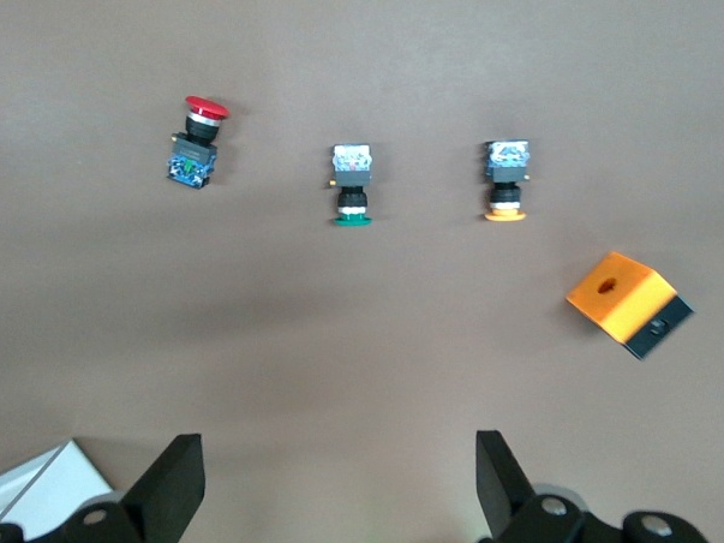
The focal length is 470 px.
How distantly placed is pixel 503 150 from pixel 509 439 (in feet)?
1.134

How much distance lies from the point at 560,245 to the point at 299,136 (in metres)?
0.292

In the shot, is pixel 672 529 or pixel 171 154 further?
pixel 171 154

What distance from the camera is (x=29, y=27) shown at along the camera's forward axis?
1.358 ft

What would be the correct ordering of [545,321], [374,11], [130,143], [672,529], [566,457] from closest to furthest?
[672,529] < [374,11] < [130,143] < [545,321] < [566,457]

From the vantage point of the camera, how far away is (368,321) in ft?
1.669

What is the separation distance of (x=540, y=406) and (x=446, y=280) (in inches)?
7.94

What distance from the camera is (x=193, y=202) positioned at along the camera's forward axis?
18.34 inches

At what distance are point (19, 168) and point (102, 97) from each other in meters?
0.110

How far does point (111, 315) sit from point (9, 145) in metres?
0.188

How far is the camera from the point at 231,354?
516 millimetres

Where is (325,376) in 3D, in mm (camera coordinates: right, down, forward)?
(-41, 119, 528)

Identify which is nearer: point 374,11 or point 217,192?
point 374,11

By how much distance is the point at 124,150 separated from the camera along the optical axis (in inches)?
17.66

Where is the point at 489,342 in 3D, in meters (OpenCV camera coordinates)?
(0.144, 0.081, 0.521)

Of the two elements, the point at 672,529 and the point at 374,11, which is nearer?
the point at 672,529

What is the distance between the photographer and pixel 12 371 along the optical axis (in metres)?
0.515

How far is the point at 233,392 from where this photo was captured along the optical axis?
1.740 feet

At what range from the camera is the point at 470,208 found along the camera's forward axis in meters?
0.475

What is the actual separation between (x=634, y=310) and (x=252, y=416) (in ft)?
1.380

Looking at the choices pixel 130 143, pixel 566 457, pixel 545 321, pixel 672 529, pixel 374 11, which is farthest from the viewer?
pixel 566 457

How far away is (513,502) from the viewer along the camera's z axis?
0.366 feet

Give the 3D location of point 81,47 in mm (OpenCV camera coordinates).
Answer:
(-254, -202, 420)
